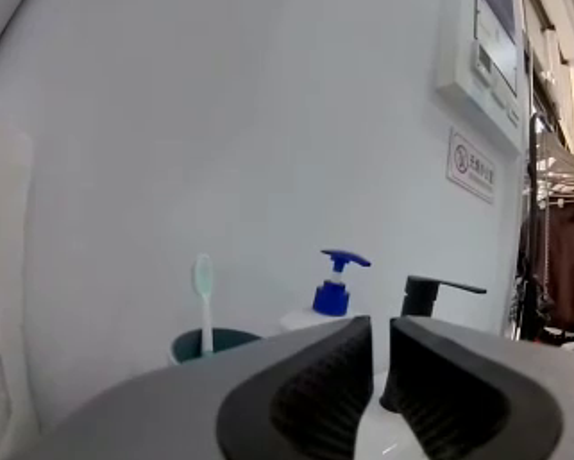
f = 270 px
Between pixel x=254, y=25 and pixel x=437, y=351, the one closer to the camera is pixel x=437, y=351.
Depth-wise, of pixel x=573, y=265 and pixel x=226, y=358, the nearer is pixel x=226, y=358.
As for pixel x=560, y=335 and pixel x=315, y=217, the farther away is pixel x=560, y=335.
